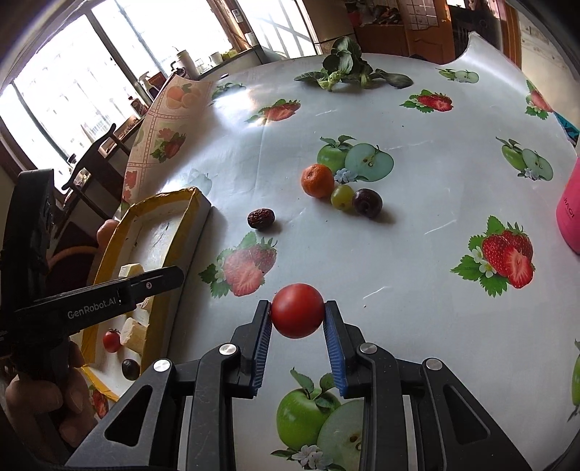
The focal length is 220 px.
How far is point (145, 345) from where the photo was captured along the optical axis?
16.6 cm

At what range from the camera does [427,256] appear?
16.0 cm

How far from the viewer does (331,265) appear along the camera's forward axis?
7.51 inches

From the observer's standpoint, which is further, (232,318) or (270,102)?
(270,102)

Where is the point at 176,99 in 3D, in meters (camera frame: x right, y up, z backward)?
(-0.285, 0.356, -0.386)

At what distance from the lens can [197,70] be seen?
3.350ft

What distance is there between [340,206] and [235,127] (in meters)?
0.261

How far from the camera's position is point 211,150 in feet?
1.114

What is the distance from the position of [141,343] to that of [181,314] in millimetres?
67

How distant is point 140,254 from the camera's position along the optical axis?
0.303m

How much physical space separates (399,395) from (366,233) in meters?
0.157

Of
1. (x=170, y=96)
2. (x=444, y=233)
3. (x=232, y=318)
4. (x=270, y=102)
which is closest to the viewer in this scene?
(x=444, y=233)

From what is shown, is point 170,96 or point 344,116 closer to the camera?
point 344,116

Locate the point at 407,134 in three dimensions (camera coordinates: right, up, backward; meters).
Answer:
(0.142, 0.146, -0.231)

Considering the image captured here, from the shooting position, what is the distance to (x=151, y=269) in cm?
27.5

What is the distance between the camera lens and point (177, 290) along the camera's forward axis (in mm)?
223

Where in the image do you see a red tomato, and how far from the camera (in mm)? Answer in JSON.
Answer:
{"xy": [297, 310], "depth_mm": 108}

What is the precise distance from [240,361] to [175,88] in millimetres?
581

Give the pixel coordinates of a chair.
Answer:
(95, 154)
